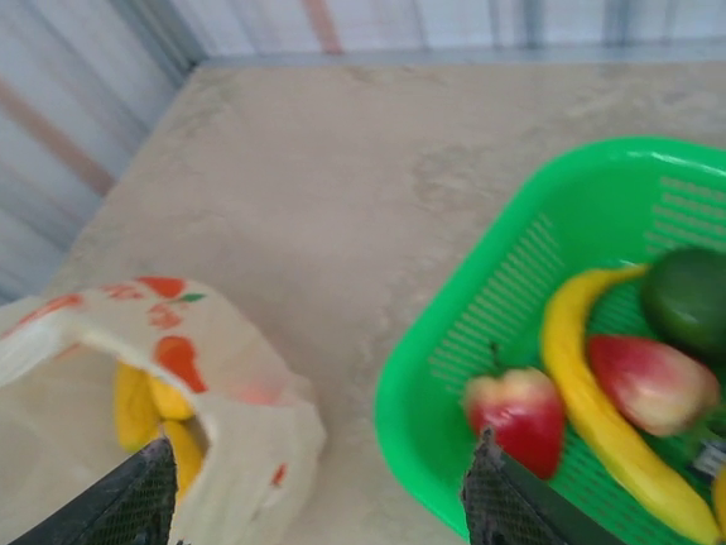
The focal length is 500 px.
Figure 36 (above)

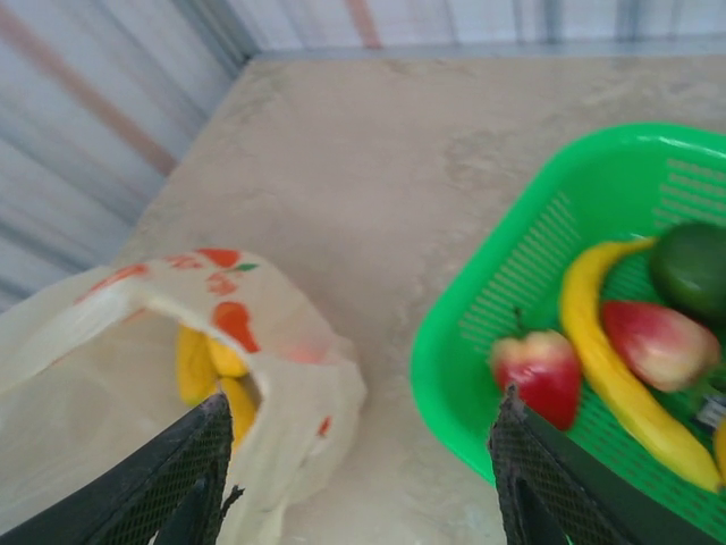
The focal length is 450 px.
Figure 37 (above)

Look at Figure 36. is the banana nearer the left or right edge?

Right.

